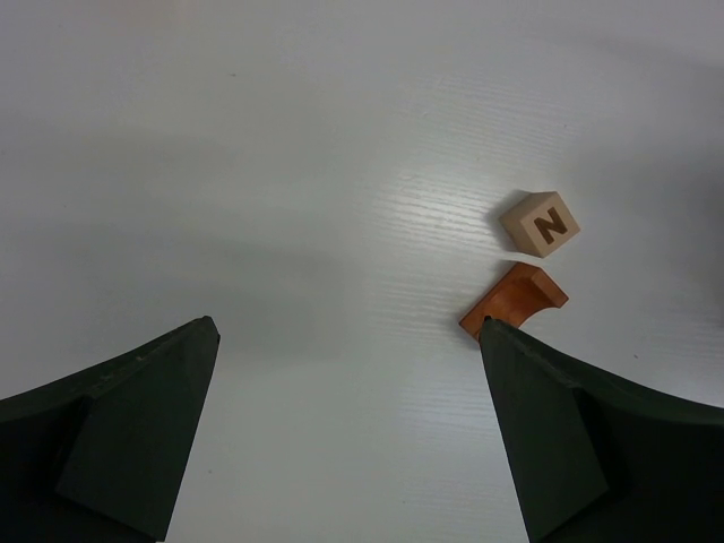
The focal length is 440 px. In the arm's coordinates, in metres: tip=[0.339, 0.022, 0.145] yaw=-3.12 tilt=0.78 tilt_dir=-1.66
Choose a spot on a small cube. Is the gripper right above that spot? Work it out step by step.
Small cube: at (539, 223)
Where the gripper would land: (331, 280)
Error right in the image ≈ 0.124 m
Error up in the image ≈ 0.035 m
Image right, in the arm's axes = (cos(yaw), sin(yaw)) = (cos(-3.12), sin(-3.12)) = (-1.000, -0.022)
Image up, in the arm's axes = (-sin(yaw), cos(yaw)) = (0.022, -1.000)
Move = error right * image right + error up * image up = 0.124 * (-1.000, -0.022) + 0.035 * (0.022, -1.000) = (-0.123, -0.038) m
Goal = tip + move = (0.339, 0.022) + (-0.123, -0.038) = (0.216, -0.016) m
Length of the move = sqrt((-0.123)^2 + (-0.038)^2) = 0.129 m
Lined up (within 0.02 m)? 0.129 >= 0.02, so no
